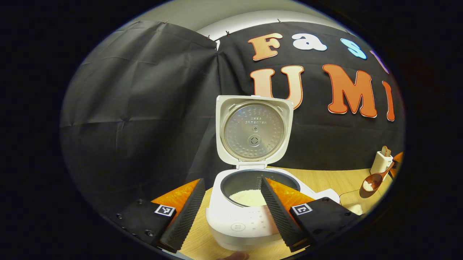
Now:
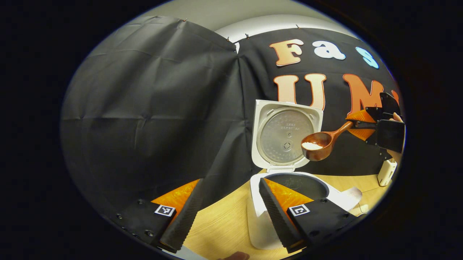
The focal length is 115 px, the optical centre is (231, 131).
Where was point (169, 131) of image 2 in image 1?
[147, 132]
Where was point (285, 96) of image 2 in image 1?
[262, 90]
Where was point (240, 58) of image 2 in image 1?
[219, 55]
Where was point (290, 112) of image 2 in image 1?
[255, 106]
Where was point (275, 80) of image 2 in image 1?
[251, 75]
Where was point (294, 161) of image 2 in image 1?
[266, 156]
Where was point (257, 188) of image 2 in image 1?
[218, 184]
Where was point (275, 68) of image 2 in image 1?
[252, 62]
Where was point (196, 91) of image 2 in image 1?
[171, 91]
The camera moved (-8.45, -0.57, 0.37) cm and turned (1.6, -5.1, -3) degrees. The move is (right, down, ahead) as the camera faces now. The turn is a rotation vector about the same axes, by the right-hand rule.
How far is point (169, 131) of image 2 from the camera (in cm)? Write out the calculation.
Same point in image 1: (147, 132)
Lens distortion: too large to triangulate
Depth ≈ 53.4 cm
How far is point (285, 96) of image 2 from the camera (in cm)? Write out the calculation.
Same point in image 1: (262, 90)
Lens distortion: too large to triangulate
Depth ≈ 66.8 cm
